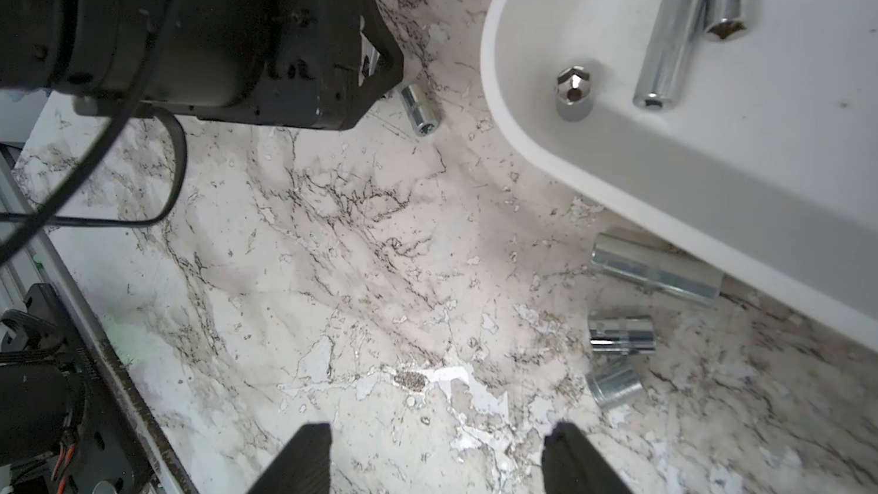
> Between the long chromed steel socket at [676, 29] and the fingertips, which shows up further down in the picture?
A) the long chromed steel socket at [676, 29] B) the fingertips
B
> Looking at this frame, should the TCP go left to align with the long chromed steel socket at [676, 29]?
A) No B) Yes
A
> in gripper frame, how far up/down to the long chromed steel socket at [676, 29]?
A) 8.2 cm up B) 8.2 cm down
A
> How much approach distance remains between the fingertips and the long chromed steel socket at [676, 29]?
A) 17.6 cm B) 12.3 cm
B
